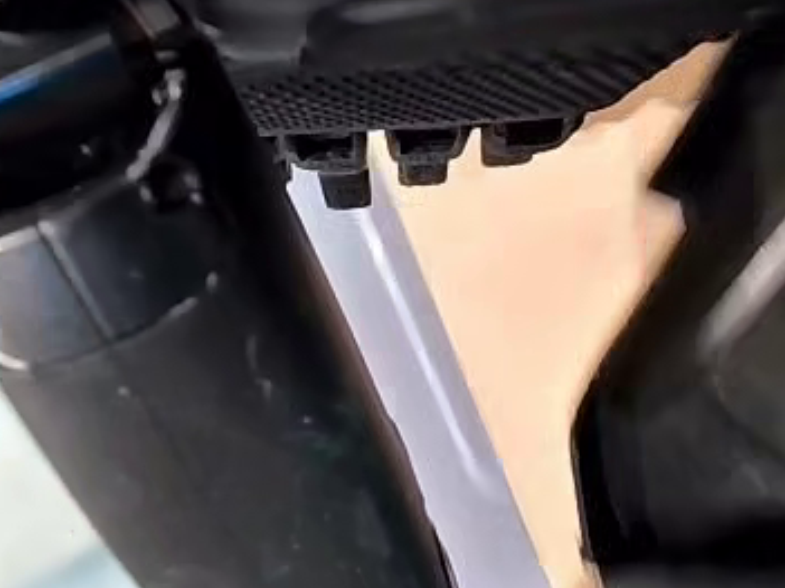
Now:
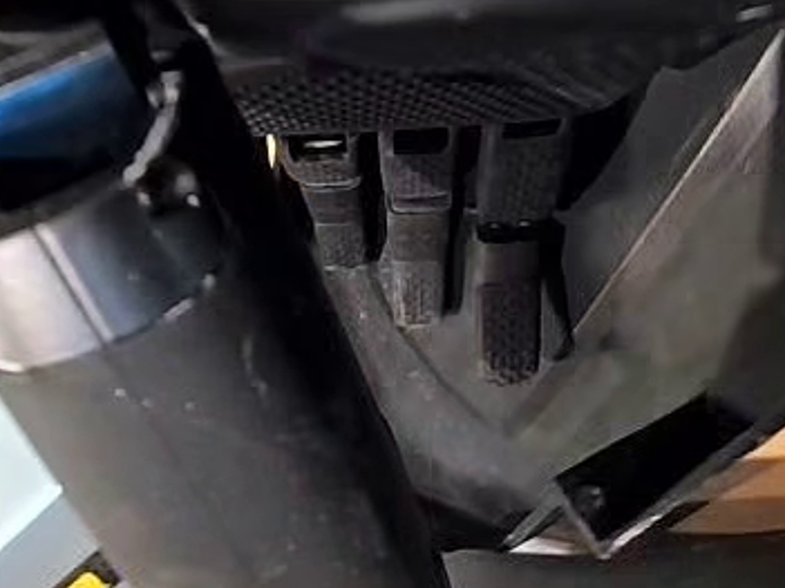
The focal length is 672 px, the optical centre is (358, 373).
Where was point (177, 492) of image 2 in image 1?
on the gripper
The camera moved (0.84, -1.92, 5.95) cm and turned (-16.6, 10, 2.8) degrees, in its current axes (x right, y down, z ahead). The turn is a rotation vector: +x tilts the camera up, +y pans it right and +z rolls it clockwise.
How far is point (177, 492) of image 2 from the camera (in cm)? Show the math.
Match in image 1: it moves with the camera, so can't triangulate
Depth by eye ~ 6.2 cm
